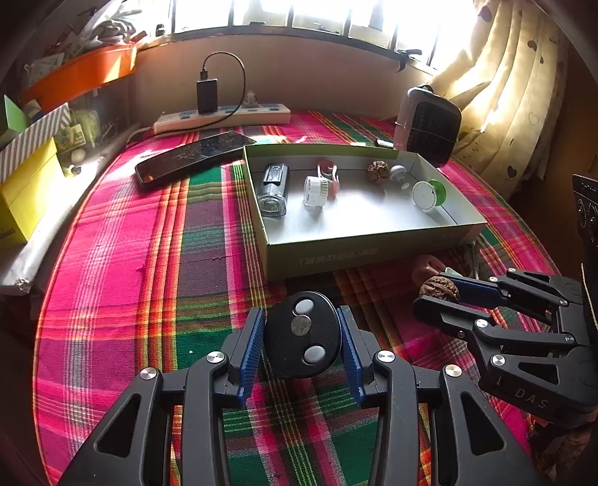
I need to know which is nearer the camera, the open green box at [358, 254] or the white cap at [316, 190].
the open green box
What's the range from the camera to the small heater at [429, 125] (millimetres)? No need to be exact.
281 mm
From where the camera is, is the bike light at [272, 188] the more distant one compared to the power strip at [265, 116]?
no
